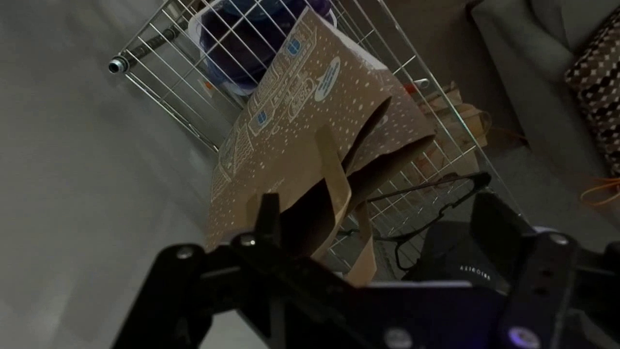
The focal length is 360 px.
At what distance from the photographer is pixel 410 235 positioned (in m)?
0.844

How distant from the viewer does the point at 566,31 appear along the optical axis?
47.59 inches

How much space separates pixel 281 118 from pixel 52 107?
1.368ft

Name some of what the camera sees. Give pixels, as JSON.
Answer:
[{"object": "dark hanger", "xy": [431, 198]}]

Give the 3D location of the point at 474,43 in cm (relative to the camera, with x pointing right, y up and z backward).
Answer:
(75.4, 61.2, -164.9)

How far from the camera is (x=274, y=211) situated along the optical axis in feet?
0.463

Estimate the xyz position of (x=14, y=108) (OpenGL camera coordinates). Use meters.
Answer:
(-0.445, 0.101, -0.532)

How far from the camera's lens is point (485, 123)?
1.061 meters

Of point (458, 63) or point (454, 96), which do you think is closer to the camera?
point (454, 96)

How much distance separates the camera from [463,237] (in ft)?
2.643

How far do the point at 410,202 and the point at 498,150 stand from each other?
1389 mm

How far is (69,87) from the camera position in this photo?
2.160ft

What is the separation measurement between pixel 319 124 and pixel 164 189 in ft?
1.717

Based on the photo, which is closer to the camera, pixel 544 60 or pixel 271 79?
pixel 271 79

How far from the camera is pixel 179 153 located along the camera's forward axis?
35.78 inches

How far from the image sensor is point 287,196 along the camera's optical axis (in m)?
0.370

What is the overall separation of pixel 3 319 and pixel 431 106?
971 millimetres
